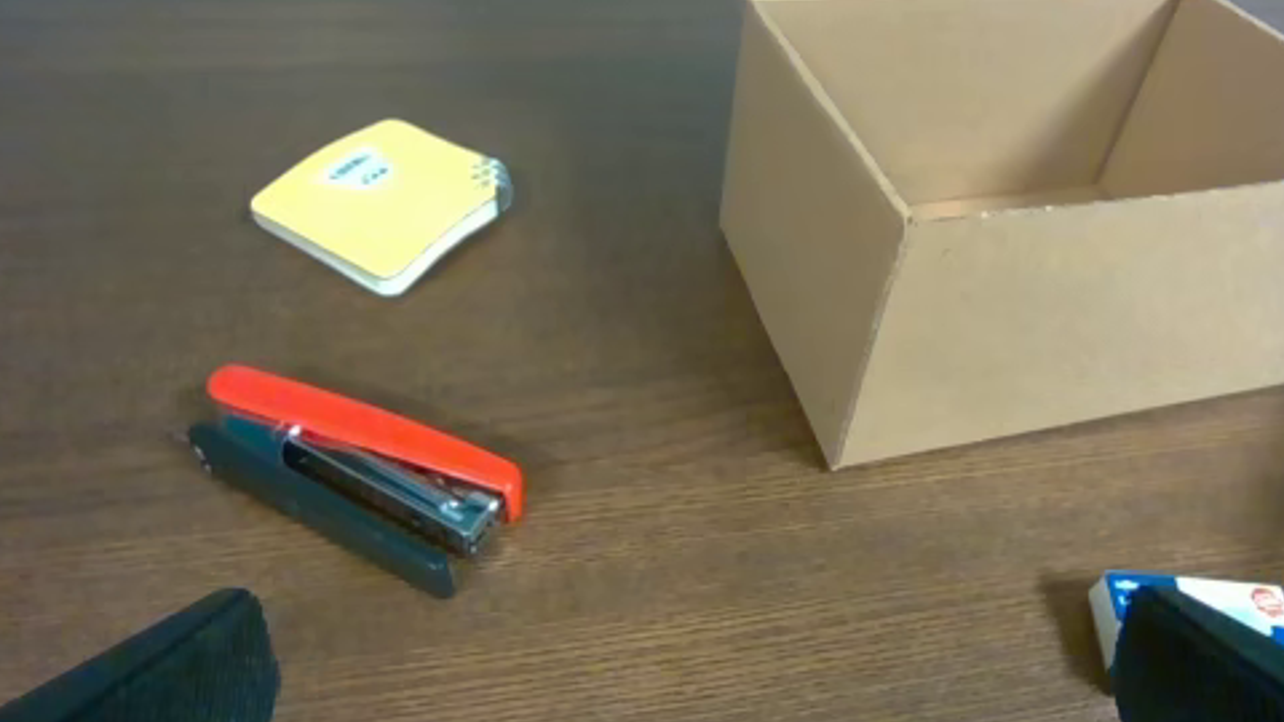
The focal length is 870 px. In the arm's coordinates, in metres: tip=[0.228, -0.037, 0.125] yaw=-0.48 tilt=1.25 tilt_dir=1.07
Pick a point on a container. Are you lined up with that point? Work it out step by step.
Container: pixel (1106, 268)
Going straight down, the gripper lands: below the picture
Error right in the picture ≈ 0.120 m
Error up in the picture ≈ 0.145 m
Picture right, in the arm's axes = (cos(yaw), sin(yaw)) = (cos(-0.48), sin(-0.48)) = (0.887, -0.462)
Picture up, in the arm's axes = (-sin(yaw), cos(yaw)) = (0.462, 0.887)
Move = error right * picture right + error up * picture up = 0.120 * (0.887, -0.462) + 0.145 * (0.462, 0.887) = (0.173, 0.073) m
Target = tip + move = (0.228, -0.037) + (0.173, 0.073) = (0.401, 0.036) m
Distance to move = sqrt(0.173^2 + 0.073^2) = 0.188 m
Lined up (within 0.02 m)? 0.188 >= 0.02, so no
